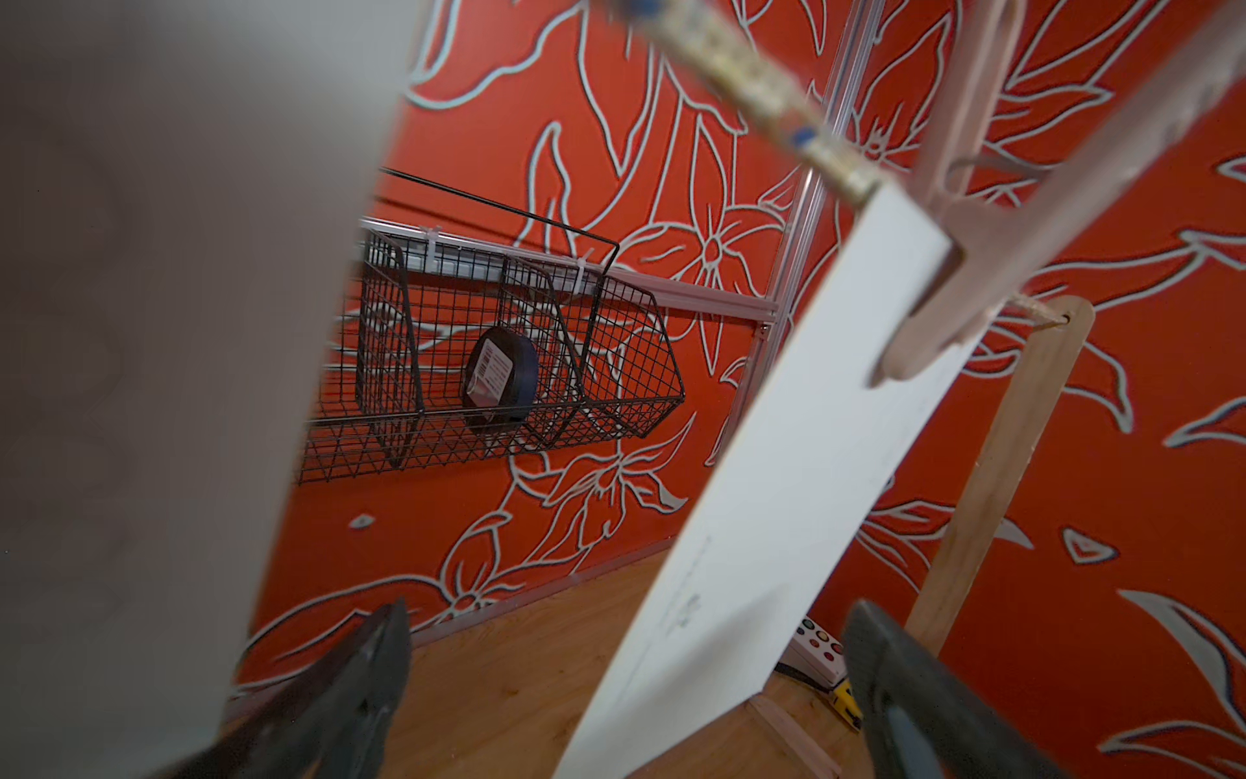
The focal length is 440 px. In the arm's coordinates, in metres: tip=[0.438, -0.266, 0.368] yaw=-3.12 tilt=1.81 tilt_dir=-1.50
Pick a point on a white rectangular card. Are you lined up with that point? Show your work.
White rectangular card: pixel (746, 612)
Spot straight below the gripper: (630, 623)
Error right in the image: about 0.037 m
Error up in the image: about 0.026 m
Image right, in the arm's axes = (cos(yaw), sin(yaw)) = (cos(-3.12), sin(-3.12)) = (-1.000, -0.022)
Image up, in the arm's axes = (-sin(yaw), cos(yaw)) = (0.022, -1.000)
Move = error right * image right + error up * image up = 0.037 * (-1.000, -0.022) + 0.026 * (0.022, -1.000) = (-0.036, -0.027) m
New position = tip + move = (0.438, -0.266) + (-0.036, -0.027) = (0.402, -0.293) m
Distance to move = sqrt((-0.036)^2 + (-0.027)^2) = 0.045 m
Lined up (within 0.02 m)? 0.045 >= 0.02, so no
